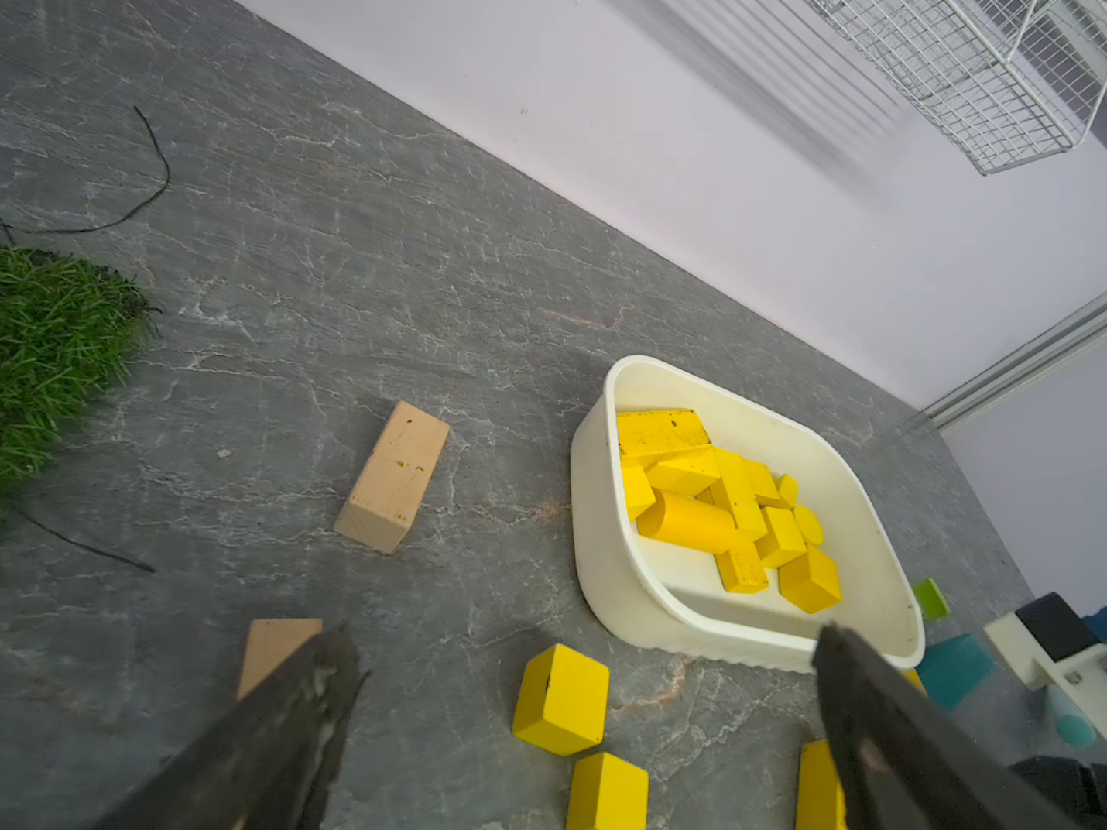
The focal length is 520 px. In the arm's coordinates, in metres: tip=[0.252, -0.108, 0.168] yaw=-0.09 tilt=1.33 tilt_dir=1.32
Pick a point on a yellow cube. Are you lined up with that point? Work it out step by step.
Yellow cube: at (561, 697)
Where the gripper would land, going straight down: (330, 807)
Gap right in the image: about 0.077 m
Gap up in the image: about 0.037 m
Image right, in the arm's axes = (cos(yaw), sin(yaw)) = (cos(-0.09), sin(-0.09)) = (0.996, -0.090)
Image up, in the arm's axes = (-sin(yaw), cos(yaw)) = (0.090, 0.996)
Move = gap right * image right + gap up * image up = 0.077 * (0.996, -0.090) + 0.037 * (0.090, 0.996) = (0.080, 0.030) m
Goal = tip + move = (0.252, -0.108) + (0.080, 0.030) = (0.332, -0.078) m
Length of the move = sqrt(0.080^2 + 0.030^2) = 0.085 m
Lined up (within 0.02 m)? 0.085 >= 0.02, so no
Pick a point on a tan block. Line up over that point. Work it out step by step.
Tan block: at (393, 477)
Where the gripper would land, going straight down: (330, 807)
Gap right in the image: about -0.015 m (measured in the arm's xy plane; from this camera angle, the point appears right of the landing spot)
Gap up in the image: about 0.108 m
Image right, in the arm's axes = (cos(yaw), sin(yaw)) = (cos(-0.09), sin(-0.09)) = (0.996, -0.090)
Image up, in the arm's axes = (-sin(yaw), cos(yaw)) = (0.090, 0.996)
Move = gap right * image right + gap up * image up = -0.015 * (0.996, -0.090) + 0.108 * (0.090, 0.996) = (-0.005, 0.109) m
Goal = tip + move = (0.252, -0.108) + (-0.005, 0.109) = (0.247, 0.001) m
Length of the move = sqrt((-0.005)^2 + 0.109^2) = 0.109 m
Lined up before the move (within 0.02 m)? 0.109 >= 0.02, so no
